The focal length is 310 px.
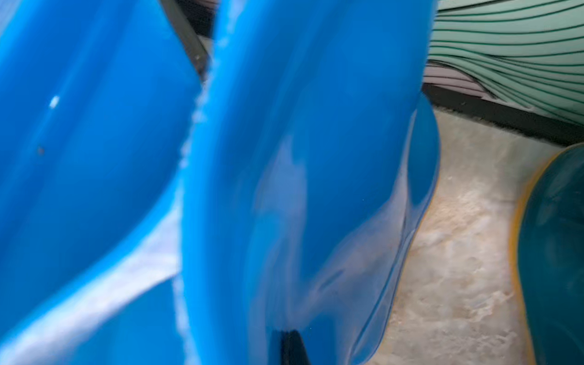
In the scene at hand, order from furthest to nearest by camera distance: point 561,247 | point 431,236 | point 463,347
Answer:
point 431,236
point 463,347
point 561,247

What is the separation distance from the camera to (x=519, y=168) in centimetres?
30.1

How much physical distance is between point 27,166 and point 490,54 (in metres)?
0.363

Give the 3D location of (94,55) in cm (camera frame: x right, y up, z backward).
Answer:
(-4.4, 2.6, -6.5)

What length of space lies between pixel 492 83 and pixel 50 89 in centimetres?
37.8

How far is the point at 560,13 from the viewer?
9.92 inches

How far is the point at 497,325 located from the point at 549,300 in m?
0.055

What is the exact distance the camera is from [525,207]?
259 mm

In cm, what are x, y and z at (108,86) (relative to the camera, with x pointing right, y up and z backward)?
(-4.1, 2.0, -6.6)

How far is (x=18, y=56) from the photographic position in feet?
0.187

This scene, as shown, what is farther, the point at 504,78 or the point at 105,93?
the point at 504,78

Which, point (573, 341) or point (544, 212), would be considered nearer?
point (573, 341)

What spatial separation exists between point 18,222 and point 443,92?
1.243 ft

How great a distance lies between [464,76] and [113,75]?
0.356 m

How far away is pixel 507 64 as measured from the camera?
0.306 metres

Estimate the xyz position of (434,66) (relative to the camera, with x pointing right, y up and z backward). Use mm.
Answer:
(153, 117, -341)

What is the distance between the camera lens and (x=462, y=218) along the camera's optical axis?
292 mm

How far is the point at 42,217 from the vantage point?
5.9cm

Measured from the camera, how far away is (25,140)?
57mm

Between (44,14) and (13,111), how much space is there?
0.77 inches

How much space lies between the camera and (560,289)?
0.216m

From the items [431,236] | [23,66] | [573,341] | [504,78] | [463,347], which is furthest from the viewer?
[504,78]
